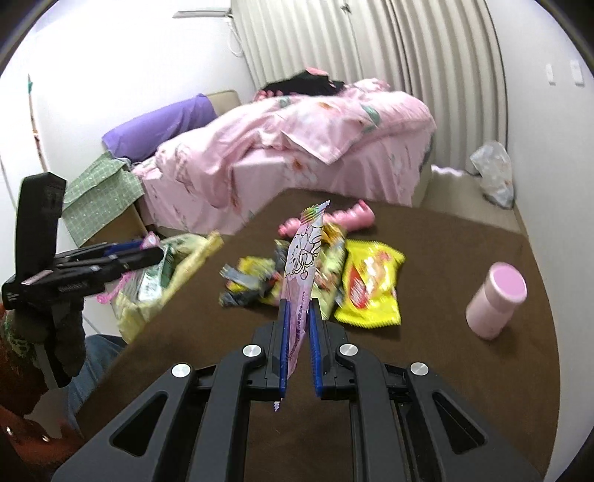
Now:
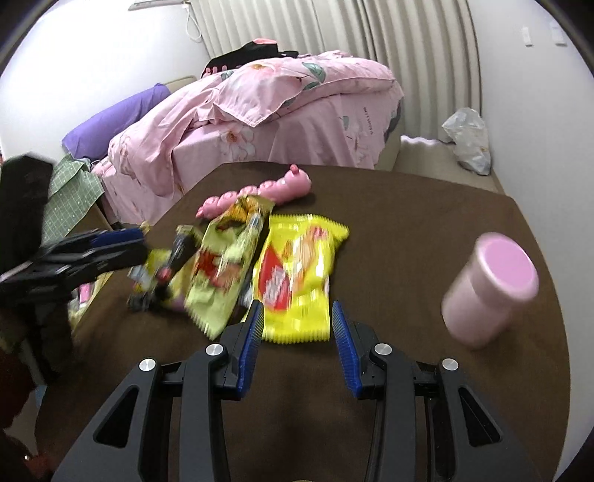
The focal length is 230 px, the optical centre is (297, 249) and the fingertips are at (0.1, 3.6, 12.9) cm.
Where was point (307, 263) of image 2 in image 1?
[378, 277]
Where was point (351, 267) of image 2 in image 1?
[408, 282]
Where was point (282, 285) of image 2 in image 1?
[361, 291]
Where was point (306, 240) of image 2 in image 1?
[376, 261]
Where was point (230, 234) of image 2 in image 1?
[322, 250]
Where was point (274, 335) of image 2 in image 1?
[359, 324]
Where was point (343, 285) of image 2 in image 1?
[402, 294]
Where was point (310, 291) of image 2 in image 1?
[381, 296]
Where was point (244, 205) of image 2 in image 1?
[328, 230]
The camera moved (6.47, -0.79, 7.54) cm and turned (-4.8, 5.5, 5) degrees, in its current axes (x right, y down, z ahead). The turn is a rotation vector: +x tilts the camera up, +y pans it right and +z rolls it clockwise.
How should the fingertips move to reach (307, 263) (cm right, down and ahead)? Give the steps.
Same point in image 1: (378, 277)
Lens distortion: too large to triangulate
Depth ~ 18.5 cm
Right of the camera = (x - centre x) * depth / focal length = (307 - 297) * 18.5 / 230 = 0.8 cm
Down from the camera = (y - centre y) * depth / focal length = (263 - 249) * 18.5 / 230 = 1.1 cm
Offset = (right, down, depth) - fingertips = (0.8, 1.1, 18.5) - (0.1, 3.6, 12.9) = (0.7, -2.5, 5.6) cm
Would the fingertips close on that exact spot? no
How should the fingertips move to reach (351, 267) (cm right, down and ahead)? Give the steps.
Same point in image 1: (408, 282)
Lens distortion: too large to triangulate
Depth ~ 19.4 cm
Right of the camera ~ 4.7 cm
Down from the camera ~ 1.6 cm
Offset = (right, down, depth) - fingertips = (4.7, 1.6, 19.4) - (0.1, 3.6, 12.9) = (4.6, -2.0, 6.5) cm
Would the fingertips close on that exact spot? no
